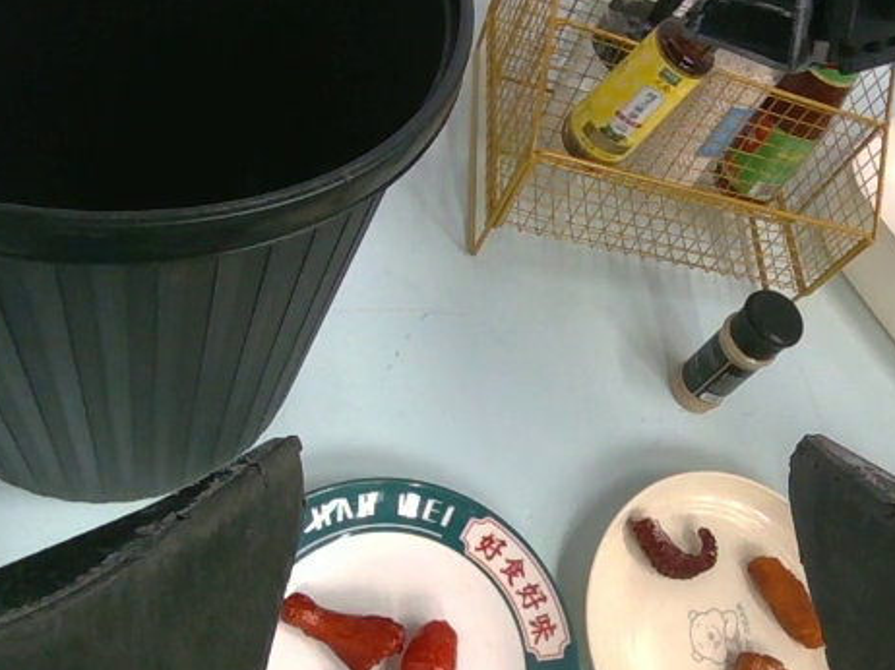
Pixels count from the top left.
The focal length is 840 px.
Which way is the black-lidded jar from the gripper, left or right?
Options: right | left
Answer: right
Checking alignment with the yellow-labelled bottle: does the arm go left or right?
Options: left | right
Answer: right
State the distance between the gripper fingertips and the ribbed black plastic bin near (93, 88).
Options: 59.1 centimetres | 13.9 centimetres | 22.5 centimetres | 36.5 centimetres
Answer: 36.5 centimetres
In gripper-forward terms, how far away is the black-lidded jar from the tips?
Options: 25.9 centimetres | 15.3 centimetres
Answer: 25.9 centimetres
the depth at the yellow-labelled bottle?
Options: 45.4 centimetres | 86.5 centimetres
Answer: 45.4 centimetres
